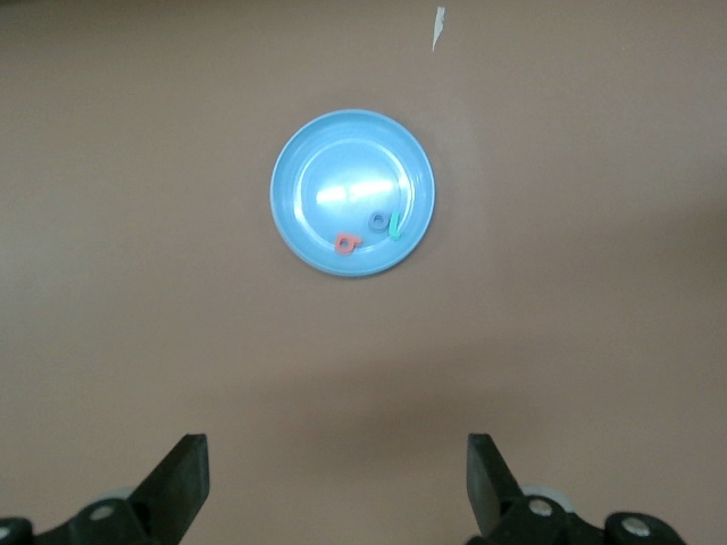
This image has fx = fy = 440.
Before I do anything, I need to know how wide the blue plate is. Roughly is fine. Approximately 199 mm.
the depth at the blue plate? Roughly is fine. Approximately 544 mm.
